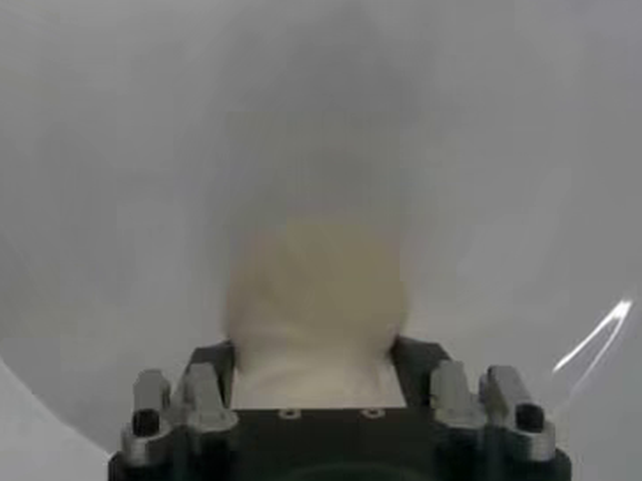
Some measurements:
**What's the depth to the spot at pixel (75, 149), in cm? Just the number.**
21.7

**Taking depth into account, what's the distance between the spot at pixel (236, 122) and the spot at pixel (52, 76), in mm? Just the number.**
71

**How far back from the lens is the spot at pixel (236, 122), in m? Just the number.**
0.232

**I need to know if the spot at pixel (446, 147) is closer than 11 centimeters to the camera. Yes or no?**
No.

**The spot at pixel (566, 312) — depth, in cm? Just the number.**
27.9

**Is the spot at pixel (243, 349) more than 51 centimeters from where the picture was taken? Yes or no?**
No.

